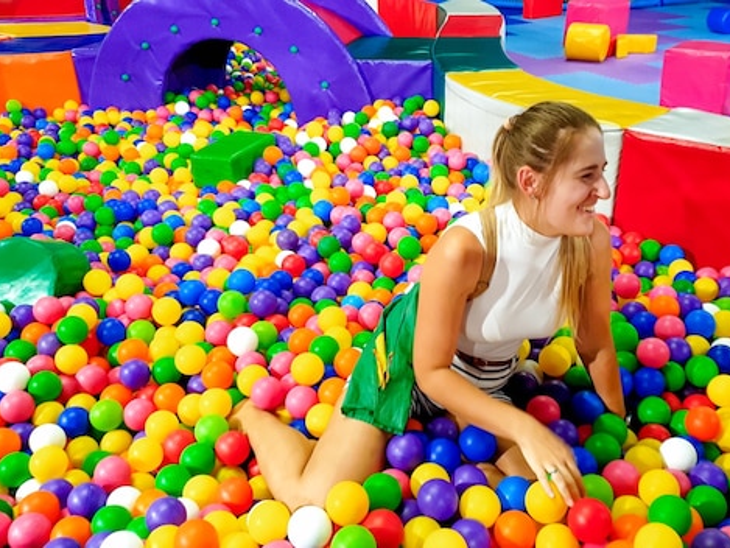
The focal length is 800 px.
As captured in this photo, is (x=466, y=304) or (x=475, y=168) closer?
(x=466, y=304)

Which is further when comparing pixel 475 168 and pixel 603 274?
pixel 475 168

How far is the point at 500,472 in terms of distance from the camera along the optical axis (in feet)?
4.35

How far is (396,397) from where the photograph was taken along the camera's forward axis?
1338 millimetres

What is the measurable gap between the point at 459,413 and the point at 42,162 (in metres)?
2.36

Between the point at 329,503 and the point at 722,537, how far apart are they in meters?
0.57

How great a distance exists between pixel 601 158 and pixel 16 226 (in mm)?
1912

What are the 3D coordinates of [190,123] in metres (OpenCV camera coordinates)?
(-0.72, -0.62, 3.39)

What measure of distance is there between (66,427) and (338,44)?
199 centimetres

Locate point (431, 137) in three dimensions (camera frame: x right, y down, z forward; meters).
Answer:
(0.24, -0.50, 2.93)

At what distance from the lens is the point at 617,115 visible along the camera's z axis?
2208mm

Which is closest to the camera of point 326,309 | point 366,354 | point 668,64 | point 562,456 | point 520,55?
point 562,456

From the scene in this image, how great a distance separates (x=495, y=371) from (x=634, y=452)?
28 centimetres

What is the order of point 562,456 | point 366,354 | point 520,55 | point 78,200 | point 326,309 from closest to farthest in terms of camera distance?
point 562,456
point 366,354
point 326,309
point 78,200
point 520,55

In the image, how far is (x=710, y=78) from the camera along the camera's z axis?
3.28 meters

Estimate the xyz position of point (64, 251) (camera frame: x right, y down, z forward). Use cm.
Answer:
(-74, -6, 203)

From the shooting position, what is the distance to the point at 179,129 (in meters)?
3.32

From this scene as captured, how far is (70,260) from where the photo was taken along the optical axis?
79.6 inches

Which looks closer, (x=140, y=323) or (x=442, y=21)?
(x=140, y=323)

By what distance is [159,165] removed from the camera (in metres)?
2.99

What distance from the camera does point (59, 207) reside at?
268cm

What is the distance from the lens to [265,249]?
7.23 ft

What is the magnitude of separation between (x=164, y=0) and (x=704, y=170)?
2217mm
